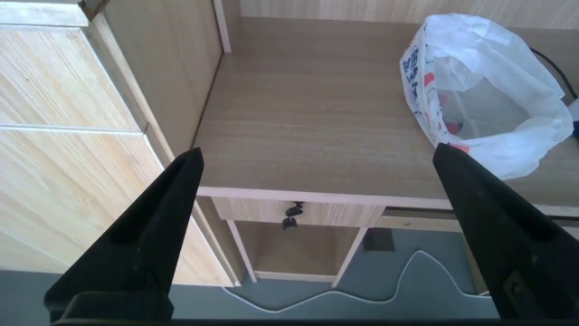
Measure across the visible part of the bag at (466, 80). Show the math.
Physical size ~ 27.7 cm
Endpoints: (417, 31), (543, 157)
Apparent size = sqrt((543 - 417)**2 + (157 - 31)**2) = 178 px
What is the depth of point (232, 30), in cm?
63.2
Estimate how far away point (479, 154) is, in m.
0.401
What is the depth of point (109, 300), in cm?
6.4
